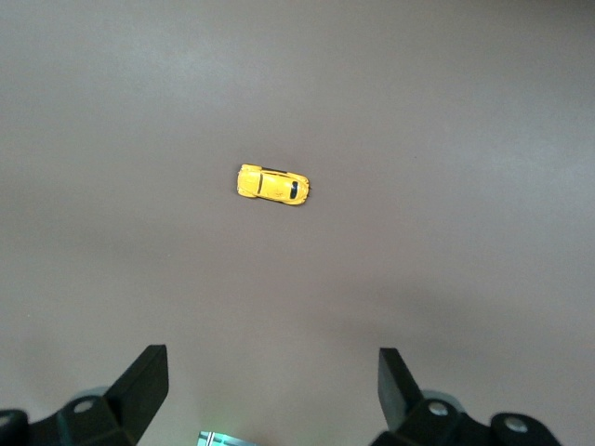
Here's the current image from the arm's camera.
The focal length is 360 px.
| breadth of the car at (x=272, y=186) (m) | 0.042 |
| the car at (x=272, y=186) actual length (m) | 0.108 |
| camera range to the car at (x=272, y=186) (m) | 0.523 |
